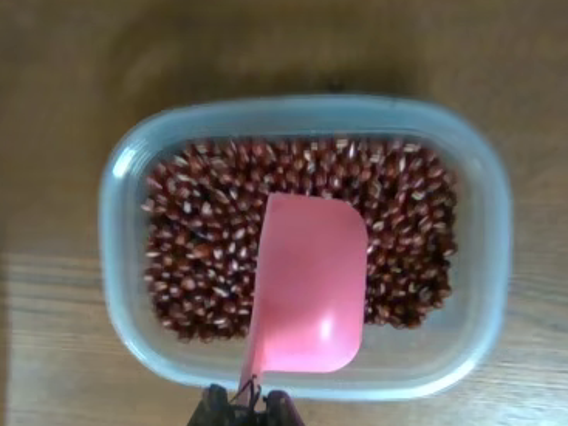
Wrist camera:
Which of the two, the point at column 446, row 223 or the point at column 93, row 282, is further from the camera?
the point at column 93, row 282
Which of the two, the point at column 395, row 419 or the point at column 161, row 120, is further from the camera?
the point at column 395, row 419
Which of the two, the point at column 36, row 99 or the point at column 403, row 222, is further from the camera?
the point at column 36, row 99
